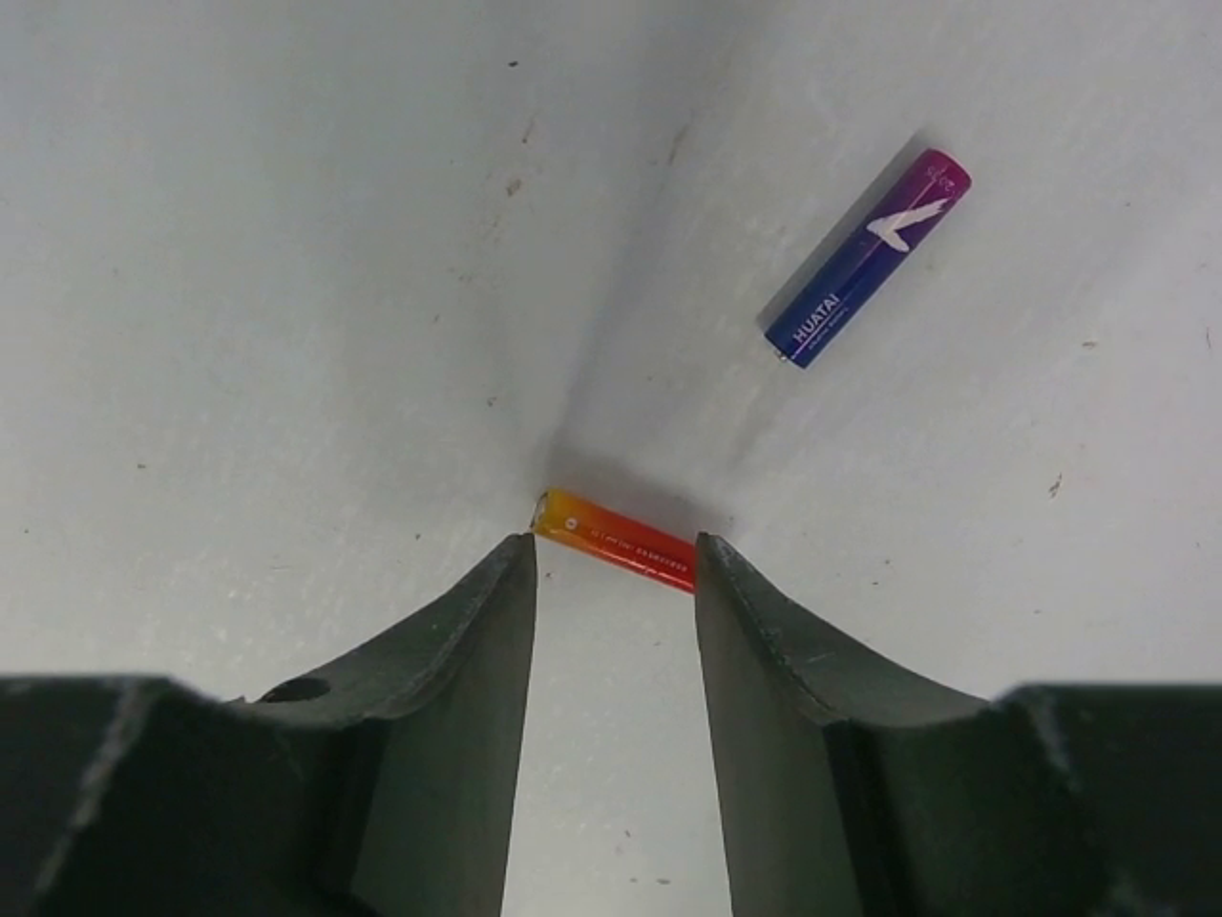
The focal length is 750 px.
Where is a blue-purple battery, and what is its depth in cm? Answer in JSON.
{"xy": [936, 182], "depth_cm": 12.5}
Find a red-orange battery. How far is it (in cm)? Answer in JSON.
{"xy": [569, 520], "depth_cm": 15.2}
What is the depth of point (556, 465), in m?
0.154
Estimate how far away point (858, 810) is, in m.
0.055
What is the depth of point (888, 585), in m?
0.174
